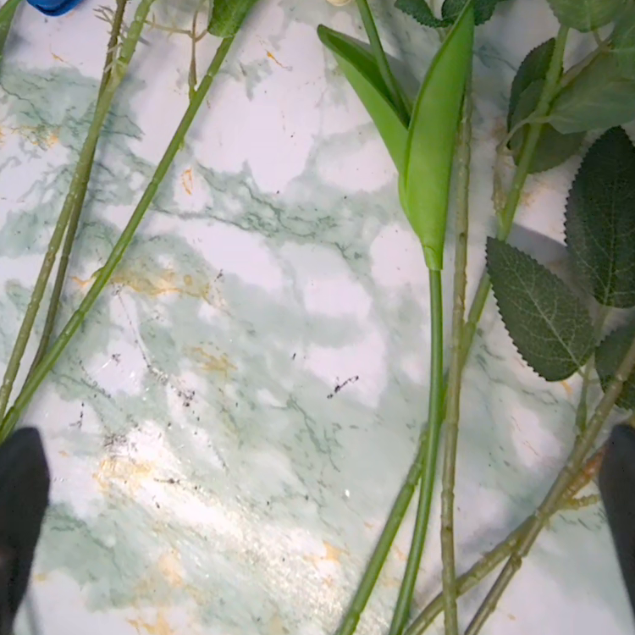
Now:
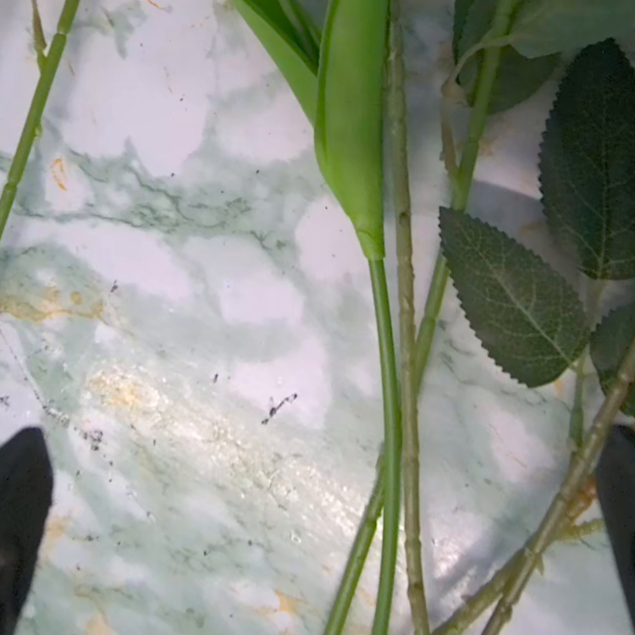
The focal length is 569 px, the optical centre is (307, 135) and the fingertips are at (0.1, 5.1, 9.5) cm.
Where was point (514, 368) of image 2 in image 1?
[536, 364]
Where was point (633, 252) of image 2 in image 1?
[632, 287]
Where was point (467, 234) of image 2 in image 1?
[507, 259]
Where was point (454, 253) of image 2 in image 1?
[496, 272]
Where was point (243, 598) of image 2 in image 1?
[296, 544]
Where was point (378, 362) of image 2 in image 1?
[428, 353]
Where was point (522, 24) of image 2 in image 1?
[558, 109]
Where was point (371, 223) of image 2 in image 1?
[435, 240]
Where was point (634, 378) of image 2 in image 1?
[627, 379]
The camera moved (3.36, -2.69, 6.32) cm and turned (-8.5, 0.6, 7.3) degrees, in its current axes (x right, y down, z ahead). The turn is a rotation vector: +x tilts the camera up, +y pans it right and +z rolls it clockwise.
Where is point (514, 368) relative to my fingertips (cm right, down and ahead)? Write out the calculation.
Match in image 1: (536, 364)
Lens distortion: small
Corrected for the turn = (536, 364) rotated by (8.5, -0.6, -7.3) degrees = (540, 242)
Parallax in y = 242 - 368 = -126 px
Pixels from centre = 242 - 135 = 107 px
Depth = (focal length * move down - pixels from centre * move ahead) / parallax = (569 * (-2.69) - 107 * 6.32) / (-126) = (-1530.61 - 676.24) / (-126) = -2206.85 / (-126) = 17.5 cm
Right of the camera ≈ 6.3 cm
Down from the camera ≈ 6.7 cm
Offset = (right, down, depth) - fingertips = (6.3, 6.7, 17.5) - (0.1, 5.1, 9.5) = (6.2, 1.6, 8.0) cm
Between the fingers? no
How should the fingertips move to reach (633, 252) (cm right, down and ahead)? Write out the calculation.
Match in image 1: (632, 287)
Lens distortion: small
Corrected for the turn = (632, 287) rotated by (8.5, -0.6, -7.3) degrees = (628, 159)
Parallax in y = 159 - 252 = -93 px
Pixels from centre = 159 - 135 = 24 px
Depth = (focal length * move down - pixels from centre * move ahead) / parallax = (569 * (-2.69) - 24 * 6.32) / (-93) = (-1530.61 - 151.68) / (-93) = -1682.29 / (-93) = 18.1 cm
Right of the camera ≈ 10.3 cm
Down from the camera ≈ 3.5 cm
Offset = (right, down, depth) - fingertips = (10.3, 3.5, 18.1) - (0.1, 5.1, 9.5) = (10.2, -1.6, 8.6) cm
Between the fingers? no
